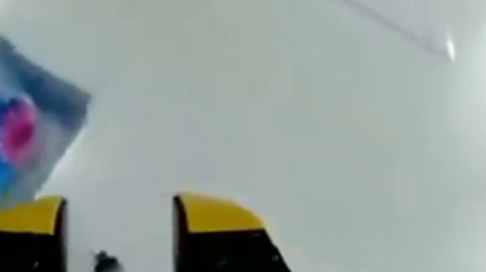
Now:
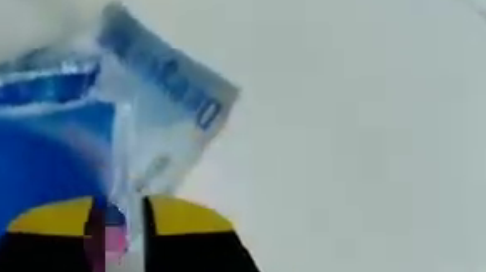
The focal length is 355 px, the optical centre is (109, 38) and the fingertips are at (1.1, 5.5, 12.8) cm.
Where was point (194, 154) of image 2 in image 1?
[58, 150]
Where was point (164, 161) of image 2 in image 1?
[35, 157]
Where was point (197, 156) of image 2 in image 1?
[61, 151]
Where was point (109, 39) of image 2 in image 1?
out of view
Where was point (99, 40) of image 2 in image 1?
out of view
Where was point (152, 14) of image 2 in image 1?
[32, 39]
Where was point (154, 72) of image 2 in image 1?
[24, 88]
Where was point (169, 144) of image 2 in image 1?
[39, 144]
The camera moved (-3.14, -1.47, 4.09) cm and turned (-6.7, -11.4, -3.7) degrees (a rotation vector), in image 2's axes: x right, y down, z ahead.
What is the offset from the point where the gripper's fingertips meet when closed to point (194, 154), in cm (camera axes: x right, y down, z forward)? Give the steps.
Match in image 1: (58, 150)
Lens distortion: too large to triangulate
Depth ≈ 15.3 cm
Right of the camera ≈ 3.9 cm
Down from the camera ≈ 5.3 cm
Offset = (right, down, depth) - fingertips = (3.9, 5.3, 15.3) - (1.1, 5.5, 12.8) = (2.8, -0.2, 2.5) cm
Between the fingers? no
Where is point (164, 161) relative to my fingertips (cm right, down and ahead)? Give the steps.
Match in image 1: (35, 157)
Lens distortion: too large to triangulate
Depth ≈ 15.5 cm
Right of the camera ≈ 2.5 cm
Down from the camera ≈ 5.6 cm
Offset = (right, down, depth) - fingertips = (2.5, 5.6, 15.5) - (1.1, 5.5, 12.8) = (1.4, 0.1, 2.7) cm
Between the fingers? no
